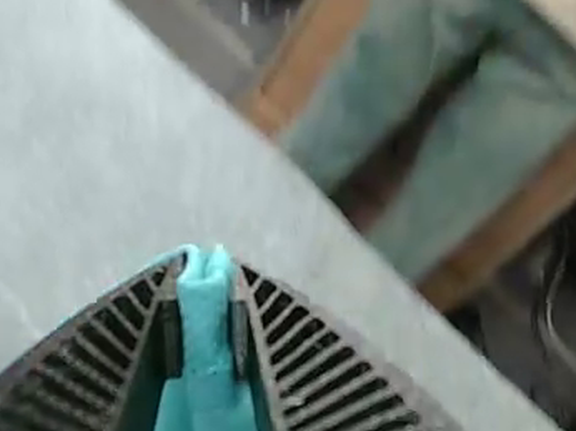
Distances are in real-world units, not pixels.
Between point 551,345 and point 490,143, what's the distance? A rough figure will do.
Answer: 31 inches
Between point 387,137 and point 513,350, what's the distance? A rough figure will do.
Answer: 28 inches
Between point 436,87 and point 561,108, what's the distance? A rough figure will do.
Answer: 7 inches
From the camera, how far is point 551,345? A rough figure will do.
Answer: 65 inches
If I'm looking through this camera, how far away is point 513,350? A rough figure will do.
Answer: 63 inches
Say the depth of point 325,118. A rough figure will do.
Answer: 43 inches
